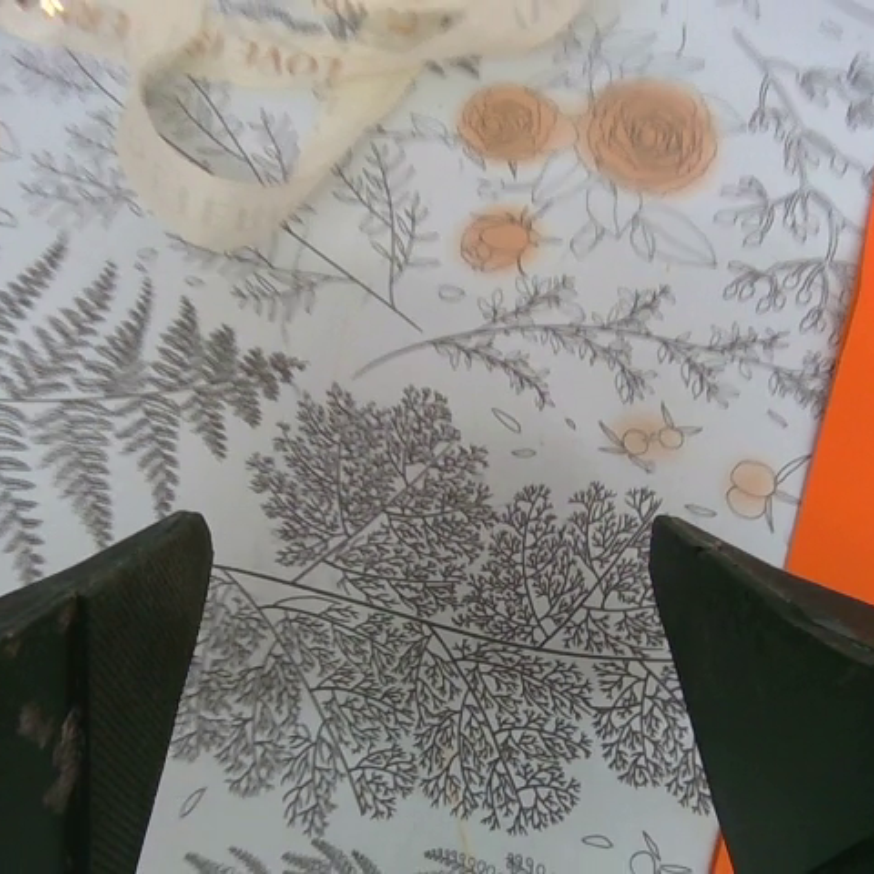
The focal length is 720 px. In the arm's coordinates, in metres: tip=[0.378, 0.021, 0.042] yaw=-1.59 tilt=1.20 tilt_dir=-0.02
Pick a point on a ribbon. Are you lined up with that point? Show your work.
Ribbon: at (264, 110)
Going straight down, the gripper lands at: (428, 552)
Offset right in the picture ≈ -0.050 m
Offset up in the picture ≈ 0.133 m
Picture right, in the arm's axes = (cos(yaw), sin(yaw)) = (cos(-1.59), sin(-1.59)) = (-0.019, -1.000)
Picture up, in the arm's axes = (-sin(yaw), cos(yaw)) = (1.000, -0.019)
Move = offset right · picture right + offset up · picture up = -0.050 · (-0.019, -1.000) + 0.133 · (1.000, -0.019) = (0.134, 0.047) m
New position = tip + move = (0.378, 0.021) + (0.134, 0.047) = (0.512, 0.068) m
Distance to move = √(0.134² + 0.047²) = 0.142 m
Lined up (within 0.02 m)? 0.142 ≥ 0.02, so no
